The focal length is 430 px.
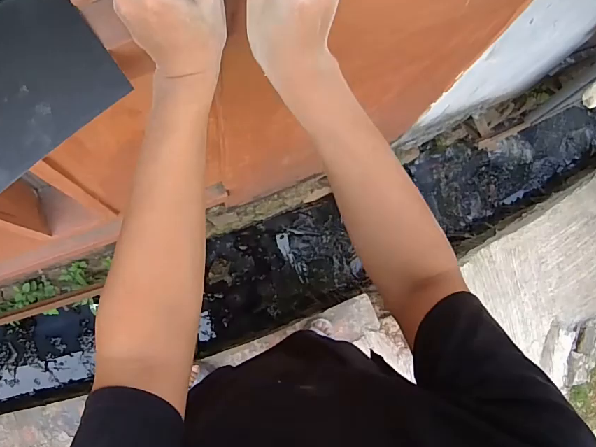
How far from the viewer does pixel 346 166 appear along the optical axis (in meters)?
0.381

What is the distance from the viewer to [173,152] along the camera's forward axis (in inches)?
12.76

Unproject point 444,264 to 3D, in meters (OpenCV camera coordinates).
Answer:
(0.145, 0.042, 0.407)

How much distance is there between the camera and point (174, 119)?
0.322m

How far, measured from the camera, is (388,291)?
0.415 metres

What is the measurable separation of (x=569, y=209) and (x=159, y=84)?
1.800 metres

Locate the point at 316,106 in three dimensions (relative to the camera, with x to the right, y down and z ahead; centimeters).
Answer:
(1.8, -9.7, 35.4)

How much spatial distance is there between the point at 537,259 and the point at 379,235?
153.9cm

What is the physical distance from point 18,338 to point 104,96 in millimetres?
1698

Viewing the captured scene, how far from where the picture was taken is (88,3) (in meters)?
0.318

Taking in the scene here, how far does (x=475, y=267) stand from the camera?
1584 mm

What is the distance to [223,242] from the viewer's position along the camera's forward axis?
177.0 centimetres

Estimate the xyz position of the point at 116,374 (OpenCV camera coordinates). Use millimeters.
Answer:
(-136, 123, 303)

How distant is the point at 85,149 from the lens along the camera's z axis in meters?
0.586

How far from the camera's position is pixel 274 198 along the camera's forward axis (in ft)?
5.282
